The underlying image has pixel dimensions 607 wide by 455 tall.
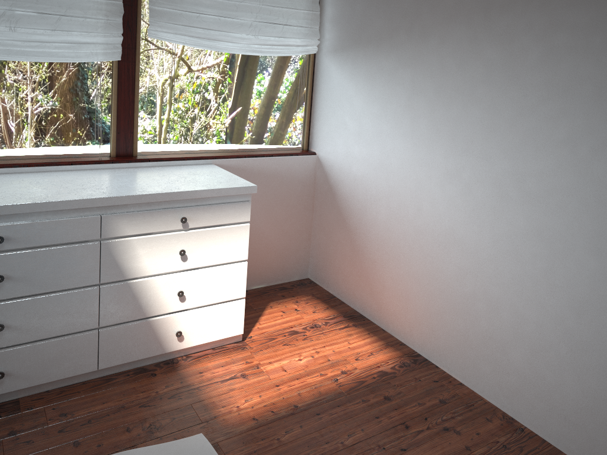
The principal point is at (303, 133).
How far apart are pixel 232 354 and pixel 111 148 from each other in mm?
1327

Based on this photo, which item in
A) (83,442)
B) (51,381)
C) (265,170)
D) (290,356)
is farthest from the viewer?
(265,170)

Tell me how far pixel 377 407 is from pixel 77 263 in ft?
4.90

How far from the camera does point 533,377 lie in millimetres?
2270

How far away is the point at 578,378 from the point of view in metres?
2.10

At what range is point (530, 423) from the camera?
2286mm

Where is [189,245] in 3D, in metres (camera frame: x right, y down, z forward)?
(-0.56, 0.55, 2.55)

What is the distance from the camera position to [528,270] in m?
2.28

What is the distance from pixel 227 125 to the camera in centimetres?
336

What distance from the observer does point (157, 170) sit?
9.53 ft

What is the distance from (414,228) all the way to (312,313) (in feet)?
2.92

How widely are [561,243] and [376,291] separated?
1270 millimetres

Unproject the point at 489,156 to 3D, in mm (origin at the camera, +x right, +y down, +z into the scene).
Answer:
(879, 106, 2447)

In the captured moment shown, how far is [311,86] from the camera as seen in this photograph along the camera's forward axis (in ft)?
12.0

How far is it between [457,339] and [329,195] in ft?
4.12

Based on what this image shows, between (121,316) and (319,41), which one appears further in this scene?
(319,41)

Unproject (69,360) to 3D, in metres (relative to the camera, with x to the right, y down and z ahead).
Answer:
(-1.05, 1.02, 2.31)

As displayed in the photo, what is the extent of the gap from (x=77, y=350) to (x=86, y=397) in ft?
0.67

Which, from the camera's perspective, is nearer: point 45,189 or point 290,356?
point 45,189

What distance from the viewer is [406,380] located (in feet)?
8.48

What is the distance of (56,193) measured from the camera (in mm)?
2296

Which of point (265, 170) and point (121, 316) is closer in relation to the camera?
point (121, 316)

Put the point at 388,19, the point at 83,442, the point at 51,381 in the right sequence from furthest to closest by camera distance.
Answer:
the point at 388,19
the point at 51,381
the point at 83,442
